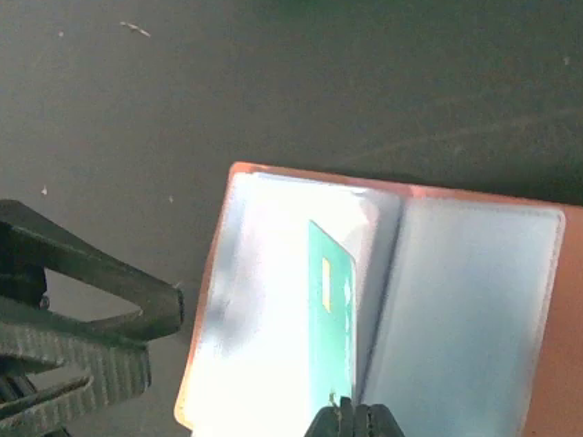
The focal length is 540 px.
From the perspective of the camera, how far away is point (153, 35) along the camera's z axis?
0.296 m

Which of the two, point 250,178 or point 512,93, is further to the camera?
point 250,178

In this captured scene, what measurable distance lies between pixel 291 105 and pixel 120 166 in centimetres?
13.0

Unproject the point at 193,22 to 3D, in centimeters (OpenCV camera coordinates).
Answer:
(-4.6, -9.4, 26.9)

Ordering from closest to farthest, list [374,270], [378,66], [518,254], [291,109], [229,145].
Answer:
1. [518,254]
2. [374,270]
3. [378,66]
4. [291,109]
5. [229,145]

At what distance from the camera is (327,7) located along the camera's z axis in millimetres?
201

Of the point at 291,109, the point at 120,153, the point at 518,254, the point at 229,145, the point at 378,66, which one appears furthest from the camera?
the point at 120,153

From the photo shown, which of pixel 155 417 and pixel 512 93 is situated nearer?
pixel 512 93

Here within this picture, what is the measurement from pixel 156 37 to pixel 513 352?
246mm

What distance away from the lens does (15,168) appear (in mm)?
423

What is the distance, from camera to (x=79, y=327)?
6.13 inches

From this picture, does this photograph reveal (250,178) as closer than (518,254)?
No

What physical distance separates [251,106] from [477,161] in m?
0.107

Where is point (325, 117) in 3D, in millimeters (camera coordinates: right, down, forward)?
(12, -35, 192)

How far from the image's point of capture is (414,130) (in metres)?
0.163

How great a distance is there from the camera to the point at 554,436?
0.115 metres

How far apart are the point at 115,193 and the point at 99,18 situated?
12.6 cm

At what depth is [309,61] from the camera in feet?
0.666

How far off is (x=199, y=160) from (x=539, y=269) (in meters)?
0.163

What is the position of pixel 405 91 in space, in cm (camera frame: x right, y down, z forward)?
(3.6, -3.9, 16.8)

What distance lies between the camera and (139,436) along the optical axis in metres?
0.243

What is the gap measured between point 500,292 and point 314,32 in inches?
4.89

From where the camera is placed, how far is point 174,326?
200 mm
